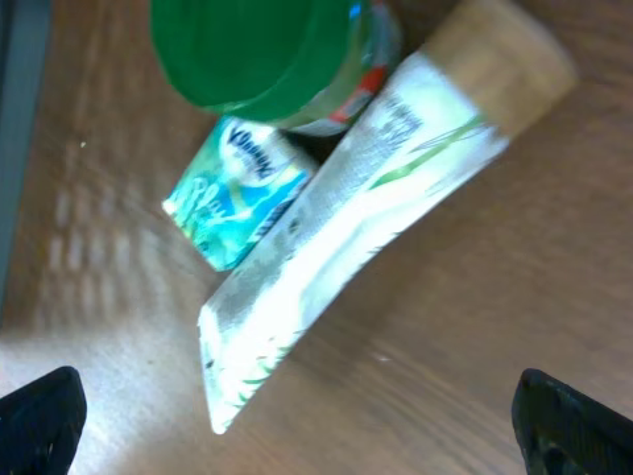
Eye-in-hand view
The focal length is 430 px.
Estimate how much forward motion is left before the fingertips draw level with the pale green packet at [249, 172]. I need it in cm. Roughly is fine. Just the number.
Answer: 12
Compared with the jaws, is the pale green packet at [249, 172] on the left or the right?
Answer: left
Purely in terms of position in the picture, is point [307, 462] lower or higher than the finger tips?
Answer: lower
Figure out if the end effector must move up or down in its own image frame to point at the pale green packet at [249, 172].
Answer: up
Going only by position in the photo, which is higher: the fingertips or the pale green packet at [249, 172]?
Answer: the pale green packet at [249, 172]
